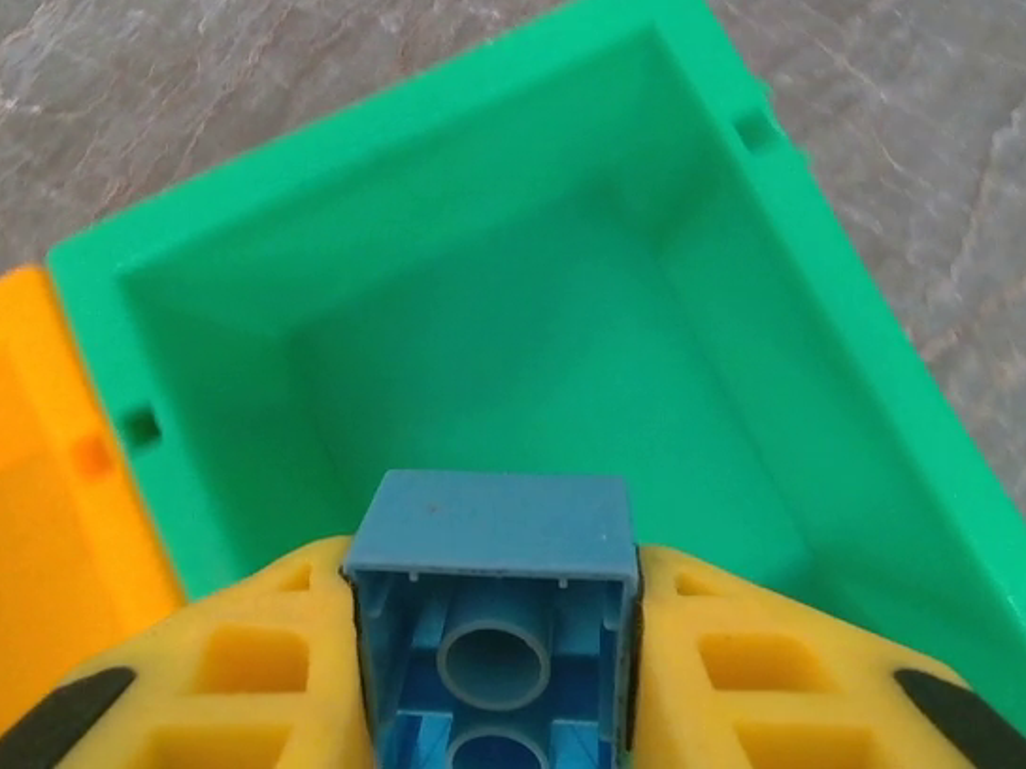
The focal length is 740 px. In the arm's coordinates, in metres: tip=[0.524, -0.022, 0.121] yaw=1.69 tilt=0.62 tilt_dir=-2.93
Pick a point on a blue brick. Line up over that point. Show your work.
Blue brick: at (487, 553)
Where the gripper would land: (512, 587)
Error right in the image ≈ -0.001 m
Error up in the image ≈ 0.007 m
Image right, in the arm's axes = (cos(yaw), sin(yaw)) = (cos(1.69), sin(1.69)) = (-0.119, 0.993)
Image up, in the arm's axes = (-sin(yaw), cos(yaw)) = (-0.993, -0.119)
Move = error right × image right + error up × image up = -0.001 × (-0.119, 0.993) + 0.007 × (-0.993, -0.119) = (-0.007, -0.002) m
New position = tip + move = (0.524, -0.022) + (-0.007, -0.002) = (0.517, -0.024) m
Length of the move = √((-0.007)² + (-0.002)²) = 0.007 m
Lined up before the move (within 0.02 m)? 0.007 < 0.02, so yes
